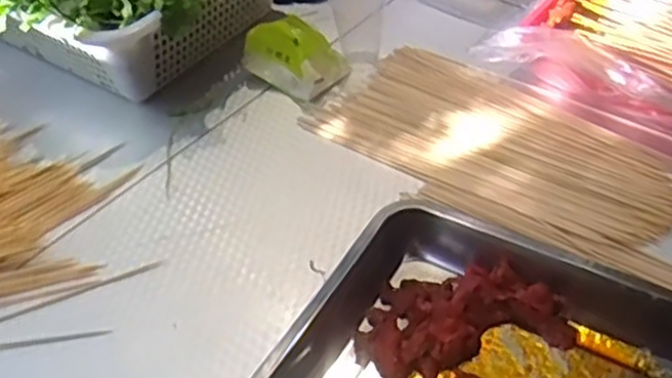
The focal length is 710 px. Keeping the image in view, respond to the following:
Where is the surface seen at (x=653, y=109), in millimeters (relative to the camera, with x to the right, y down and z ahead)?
(324, -82, 711)

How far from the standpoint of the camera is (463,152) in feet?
2.356

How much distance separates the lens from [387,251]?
0.625 m

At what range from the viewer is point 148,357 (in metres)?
0.581

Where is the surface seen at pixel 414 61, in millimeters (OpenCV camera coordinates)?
(94, -152, 836)

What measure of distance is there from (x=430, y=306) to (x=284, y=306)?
0.403ft

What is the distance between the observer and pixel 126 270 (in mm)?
646

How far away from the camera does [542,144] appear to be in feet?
2.322

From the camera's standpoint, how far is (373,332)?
577mm

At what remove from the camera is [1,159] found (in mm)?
755

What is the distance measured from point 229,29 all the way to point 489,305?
0.481 m

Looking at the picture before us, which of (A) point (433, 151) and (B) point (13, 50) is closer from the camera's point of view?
(A) point (433, 151)

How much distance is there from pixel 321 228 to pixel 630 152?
32.0 centimetres

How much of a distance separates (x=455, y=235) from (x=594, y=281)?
4.68 inches

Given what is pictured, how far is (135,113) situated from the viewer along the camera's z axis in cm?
81.1

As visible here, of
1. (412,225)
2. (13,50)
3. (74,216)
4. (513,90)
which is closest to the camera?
(412,225)

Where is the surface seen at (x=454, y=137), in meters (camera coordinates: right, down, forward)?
(0.123, -0.054, 0.731)

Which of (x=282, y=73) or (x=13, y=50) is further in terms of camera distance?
(x=13, y=50)

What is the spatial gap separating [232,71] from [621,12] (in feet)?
1.493

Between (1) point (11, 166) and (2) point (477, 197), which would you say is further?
(1) point (11, 166)

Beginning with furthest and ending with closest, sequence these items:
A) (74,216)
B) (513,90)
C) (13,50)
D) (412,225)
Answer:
(13,50), (513,90), (74,216), (412,225)

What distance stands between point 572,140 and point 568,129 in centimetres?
2.2

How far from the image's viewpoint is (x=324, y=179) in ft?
2.376
